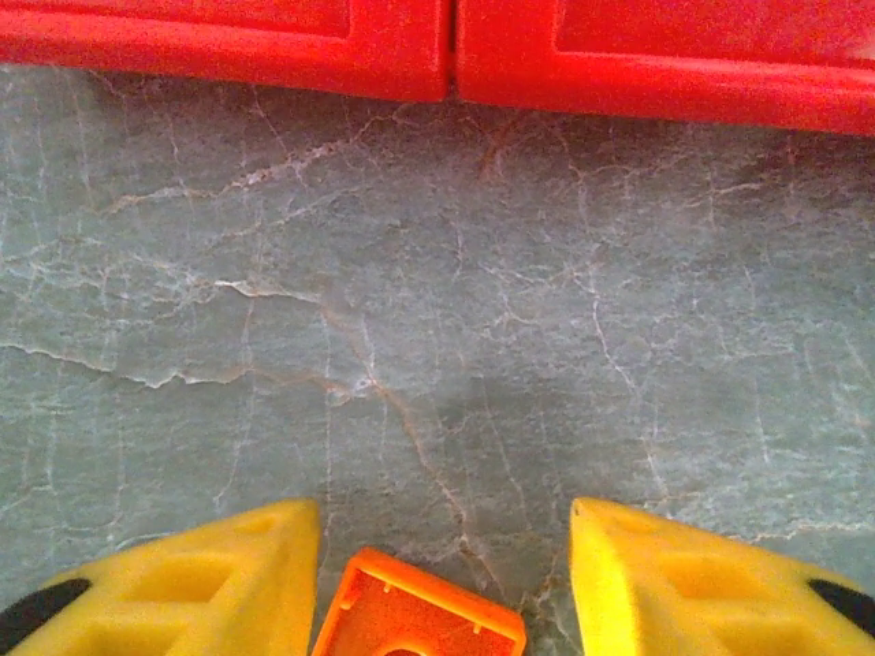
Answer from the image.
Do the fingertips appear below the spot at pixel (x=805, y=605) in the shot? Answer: no
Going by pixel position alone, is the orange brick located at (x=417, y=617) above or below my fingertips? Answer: below
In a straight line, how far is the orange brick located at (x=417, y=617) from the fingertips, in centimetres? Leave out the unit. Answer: 1.5
